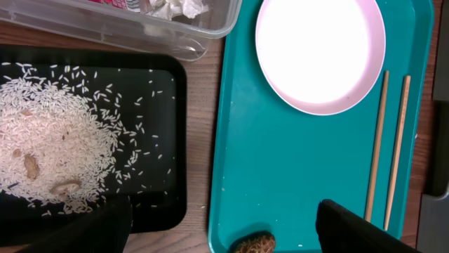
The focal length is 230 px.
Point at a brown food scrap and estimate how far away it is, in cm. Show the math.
Position in the image: (30, 162)
Edge pixels: (28, 154), (34, 179)
Size in the image = √((34 − 28)² + (179 − 154)²) = 26 px
Actual size ≈ 2.8 cm
Depth = focal length × actual size ÷ size in the image = 230 × 2.8 ÷ 26 = 24.8 cm
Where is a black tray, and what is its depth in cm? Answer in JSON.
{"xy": [24, 225], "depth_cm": 24.2}
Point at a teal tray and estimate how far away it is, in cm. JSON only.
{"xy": [292, 160], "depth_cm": 31.4}
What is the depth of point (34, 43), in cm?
23.7
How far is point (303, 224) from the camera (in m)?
0.325
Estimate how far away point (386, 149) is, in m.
0.349
